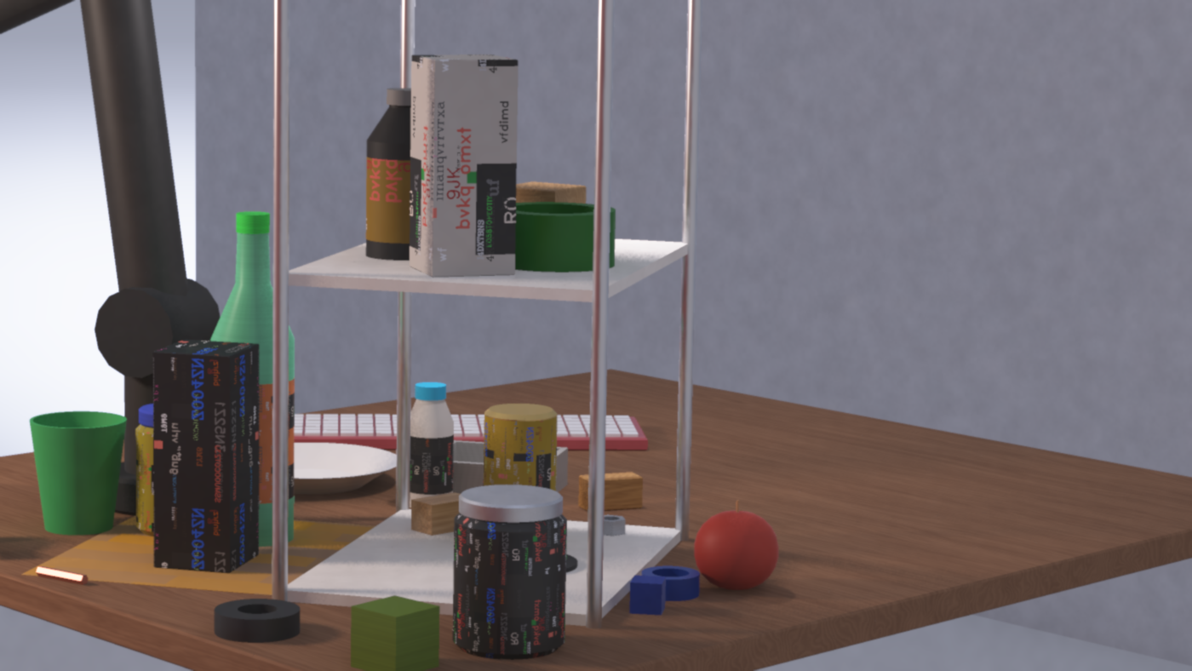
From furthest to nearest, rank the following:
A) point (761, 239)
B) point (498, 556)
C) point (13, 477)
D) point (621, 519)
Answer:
point (761, 239), point (13, 477), point (621, 519), point (498, 556)

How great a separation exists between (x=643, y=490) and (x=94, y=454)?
574mm

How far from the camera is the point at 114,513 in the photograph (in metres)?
2.718

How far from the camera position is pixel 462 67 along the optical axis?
2391 mm

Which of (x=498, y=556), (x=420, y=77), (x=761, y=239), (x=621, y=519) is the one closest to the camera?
(x=498, y=556)

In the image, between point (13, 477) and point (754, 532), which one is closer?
point (754, 532)

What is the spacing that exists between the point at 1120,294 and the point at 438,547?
11.599ft

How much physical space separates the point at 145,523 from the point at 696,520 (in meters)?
0.525

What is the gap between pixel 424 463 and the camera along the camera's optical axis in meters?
2.820

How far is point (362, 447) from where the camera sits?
3.010m

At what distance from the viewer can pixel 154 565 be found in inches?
101.02

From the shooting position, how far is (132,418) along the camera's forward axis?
2.785 m

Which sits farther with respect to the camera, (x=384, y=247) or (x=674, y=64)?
(x=674, y=64)

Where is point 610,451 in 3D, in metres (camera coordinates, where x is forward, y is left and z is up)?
(3.134, -0.015, -0.125)

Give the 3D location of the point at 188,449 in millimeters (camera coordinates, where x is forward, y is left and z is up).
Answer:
(2542, 355, -99)

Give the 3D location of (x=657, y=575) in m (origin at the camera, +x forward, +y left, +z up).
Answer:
(2.519, -0.053, -0.207)

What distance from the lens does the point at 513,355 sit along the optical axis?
7.219 meters

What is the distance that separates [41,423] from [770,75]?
398.7cm

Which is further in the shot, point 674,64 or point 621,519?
point 674,64

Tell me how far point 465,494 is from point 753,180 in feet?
14.280

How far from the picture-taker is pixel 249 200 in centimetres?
789.4

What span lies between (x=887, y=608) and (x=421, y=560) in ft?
1.355

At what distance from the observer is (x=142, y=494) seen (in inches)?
105.54
